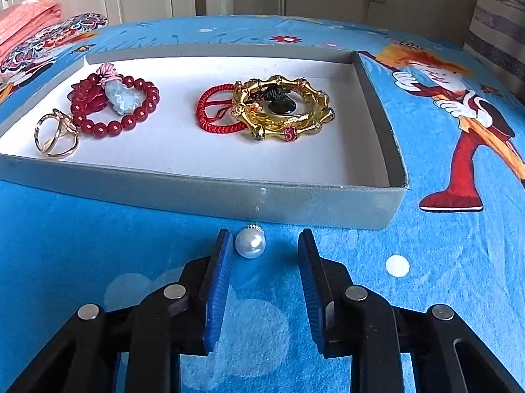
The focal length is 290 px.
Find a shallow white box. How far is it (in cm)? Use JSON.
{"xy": [344, 175], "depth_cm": 16.4}
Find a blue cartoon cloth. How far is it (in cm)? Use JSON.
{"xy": [501, 236], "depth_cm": 12.8}
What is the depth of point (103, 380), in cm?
4.7
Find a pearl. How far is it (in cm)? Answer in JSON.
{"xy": [251, 240], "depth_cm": 12.3}
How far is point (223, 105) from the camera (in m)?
0.216
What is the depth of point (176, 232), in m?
0.137
